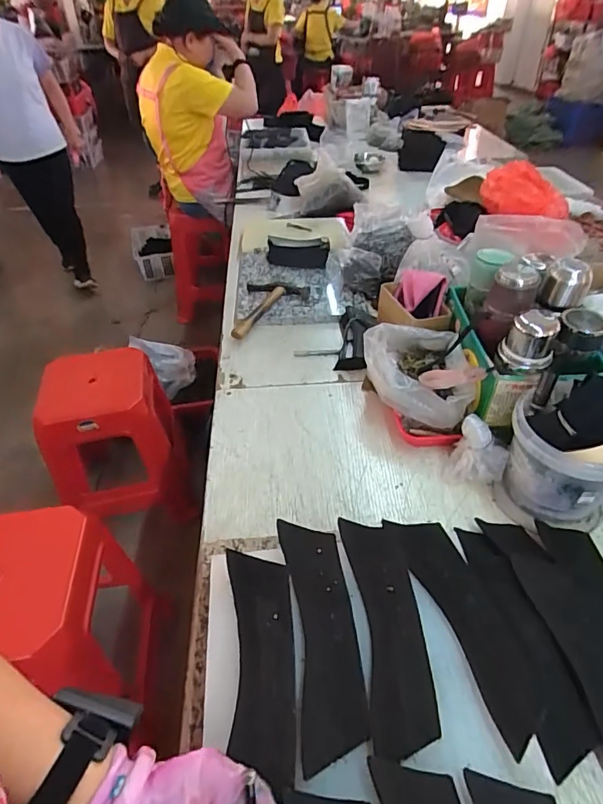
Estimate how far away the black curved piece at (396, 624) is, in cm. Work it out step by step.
Endpoints: (369, 526), (405, 759)
Physical span ≈ 24.5 cm
Span in the image = √((405 − 369)² + (759 − 526)²) = 236 px
Focal length ≈ 470 px
Depth = focal length × physical span ÷ span in the image = 470 × 24.5 ÷ 236 = 48.8 cm
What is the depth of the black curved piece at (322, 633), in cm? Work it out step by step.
Endpoints: (287, 521), (313, 777)
Physical span ≈ 26.4 cm
Span in the image = √((313 − 287)² + (777 − 521)²) = 257 px
Depth = focal length × physical span ÷ span in the image = 470 × 26.4 ÷ 257 = 48.3 cm
